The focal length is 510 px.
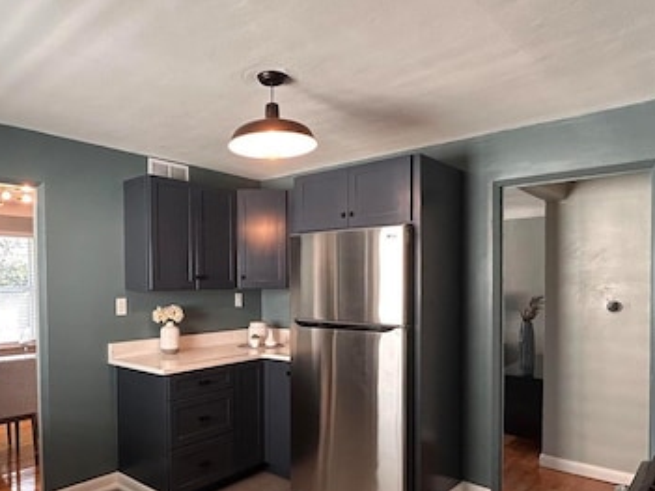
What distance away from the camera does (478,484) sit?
3141 mm

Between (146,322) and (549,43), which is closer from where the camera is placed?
(549,43)

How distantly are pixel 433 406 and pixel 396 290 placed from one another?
2.37 ft

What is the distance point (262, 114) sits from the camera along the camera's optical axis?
2843mm

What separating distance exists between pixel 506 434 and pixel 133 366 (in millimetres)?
3183

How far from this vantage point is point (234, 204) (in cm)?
384

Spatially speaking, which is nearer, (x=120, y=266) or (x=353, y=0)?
(x=353, y=0)

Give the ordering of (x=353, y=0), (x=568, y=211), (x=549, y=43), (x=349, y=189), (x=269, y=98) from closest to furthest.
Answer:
(x=353, y=0) < (x=549, y=43) < (x=269, y=98) < (x=349, y=189) < (x=568, y=211)

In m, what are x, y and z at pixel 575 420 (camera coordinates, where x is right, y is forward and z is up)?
(1.76, 3.75, -1.28)

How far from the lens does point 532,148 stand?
3.12 metres

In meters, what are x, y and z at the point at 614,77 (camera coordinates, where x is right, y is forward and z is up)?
(1.25, 2.48, 0.72)

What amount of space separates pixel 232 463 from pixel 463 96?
2.61 metres

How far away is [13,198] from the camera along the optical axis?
448 centimetres

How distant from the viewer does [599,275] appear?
3747 millimetres

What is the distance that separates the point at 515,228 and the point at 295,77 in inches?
116

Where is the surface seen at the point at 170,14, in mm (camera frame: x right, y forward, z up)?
(-537, 1752, 769)

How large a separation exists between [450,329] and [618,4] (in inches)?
71.6

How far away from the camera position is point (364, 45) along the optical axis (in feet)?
6.72

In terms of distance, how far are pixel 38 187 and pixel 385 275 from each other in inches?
84.4

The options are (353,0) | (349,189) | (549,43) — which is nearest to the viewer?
(353,0)

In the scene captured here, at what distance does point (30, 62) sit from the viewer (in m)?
2.06

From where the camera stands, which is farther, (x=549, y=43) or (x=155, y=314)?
(x=155, y=314)

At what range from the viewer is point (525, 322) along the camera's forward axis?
448 centimetres
